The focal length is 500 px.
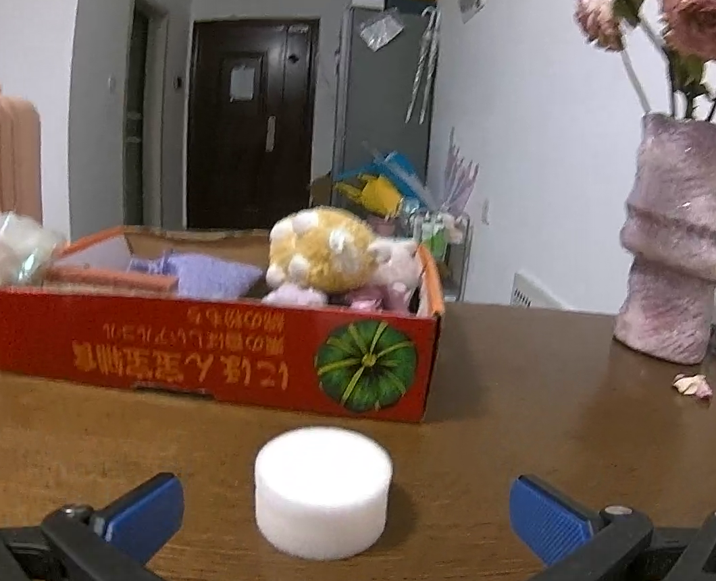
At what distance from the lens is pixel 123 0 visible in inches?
105.39

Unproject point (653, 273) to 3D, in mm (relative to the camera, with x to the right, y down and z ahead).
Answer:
(292, -26, 438)

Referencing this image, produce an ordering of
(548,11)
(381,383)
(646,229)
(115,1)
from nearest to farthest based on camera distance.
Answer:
(381,383) < (646,229) < (548,11) < (115,1)

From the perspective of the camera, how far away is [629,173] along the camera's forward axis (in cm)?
87.7

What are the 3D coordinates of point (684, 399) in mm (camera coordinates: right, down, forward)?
(278, 83, 354)

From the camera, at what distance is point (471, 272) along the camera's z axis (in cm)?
195.7

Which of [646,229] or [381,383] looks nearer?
[381,383]

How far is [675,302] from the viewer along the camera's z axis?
0.42 metres

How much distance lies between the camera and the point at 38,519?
18.3cm

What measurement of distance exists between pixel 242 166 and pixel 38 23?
8.557 feet

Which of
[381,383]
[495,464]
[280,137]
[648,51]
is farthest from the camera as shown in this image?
[280,137]

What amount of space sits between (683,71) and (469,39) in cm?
195.8

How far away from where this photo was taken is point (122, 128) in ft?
10.11

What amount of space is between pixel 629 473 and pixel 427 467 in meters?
0.13

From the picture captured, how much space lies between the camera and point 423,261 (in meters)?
0.44

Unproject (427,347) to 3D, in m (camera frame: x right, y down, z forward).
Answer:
(0.040, 0.032, 0.282)

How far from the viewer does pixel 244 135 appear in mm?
4500

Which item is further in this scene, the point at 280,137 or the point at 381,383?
the point at 280,137

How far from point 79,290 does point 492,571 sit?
1.021 feet

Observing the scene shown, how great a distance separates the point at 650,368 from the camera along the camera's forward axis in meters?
0.41

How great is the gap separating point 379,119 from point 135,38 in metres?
2.05

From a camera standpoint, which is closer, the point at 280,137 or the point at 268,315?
the point at 268,315

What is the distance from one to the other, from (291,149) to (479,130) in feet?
9.67
